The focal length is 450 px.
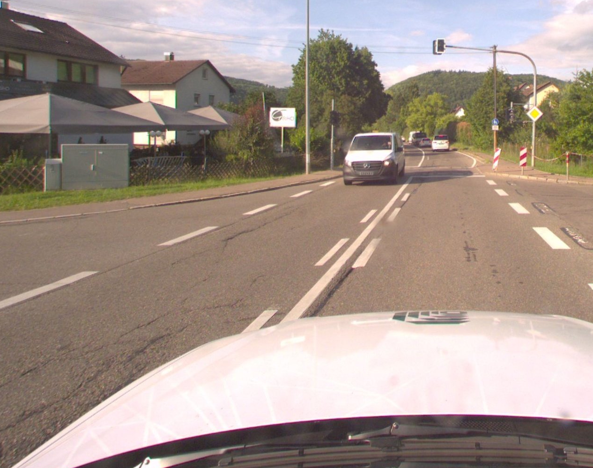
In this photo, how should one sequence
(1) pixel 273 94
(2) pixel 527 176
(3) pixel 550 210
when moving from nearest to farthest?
(3) pixel 550 210 < (2) pixel 527 176 < (1) pixel 273 94

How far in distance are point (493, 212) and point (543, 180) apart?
798 cm

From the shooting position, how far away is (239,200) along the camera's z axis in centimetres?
1385

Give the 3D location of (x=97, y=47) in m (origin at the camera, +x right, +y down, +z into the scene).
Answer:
(-14.02, -13.57, 36.43)

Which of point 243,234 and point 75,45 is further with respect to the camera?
point 75,45

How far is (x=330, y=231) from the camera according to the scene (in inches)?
322

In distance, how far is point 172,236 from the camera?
8.94 meters

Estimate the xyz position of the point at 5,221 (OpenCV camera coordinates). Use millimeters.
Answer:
(-6501, -494, 13149)

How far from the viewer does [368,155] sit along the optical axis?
15985 mm

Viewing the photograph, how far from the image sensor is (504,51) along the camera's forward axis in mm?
19220

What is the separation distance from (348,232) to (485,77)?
39.5m

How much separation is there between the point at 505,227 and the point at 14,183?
16.4 m

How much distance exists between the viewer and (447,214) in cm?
887

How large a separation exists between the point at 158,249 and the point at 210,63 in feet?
142

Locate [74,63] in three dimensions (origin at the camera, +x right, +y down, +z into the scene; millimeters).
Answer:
(-13921, -11203, 33141)

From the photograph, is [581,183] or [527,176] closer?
[581,183]

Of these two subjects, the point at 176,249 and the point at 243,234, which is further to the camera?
the point at 243,234

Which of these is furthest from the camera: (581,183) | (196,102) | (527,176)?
(196,102)

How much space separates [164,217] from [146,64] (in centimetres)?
4318

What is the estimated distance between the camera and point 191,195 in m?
15.0

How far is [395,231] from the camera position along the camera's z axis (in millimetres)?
7706

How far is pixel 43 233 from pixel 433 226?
753 centimetres

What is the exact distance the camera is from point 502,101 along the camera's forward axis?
38.3 metres
